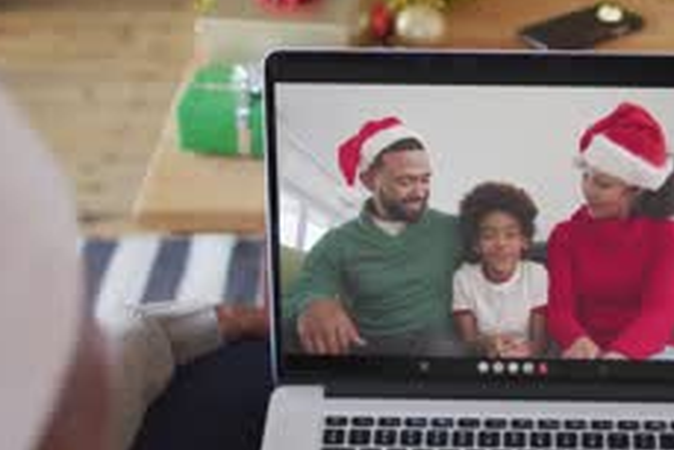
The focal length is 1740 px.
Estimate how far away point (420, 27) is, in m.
1.718
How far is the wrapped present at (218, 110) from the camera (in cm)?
154.9
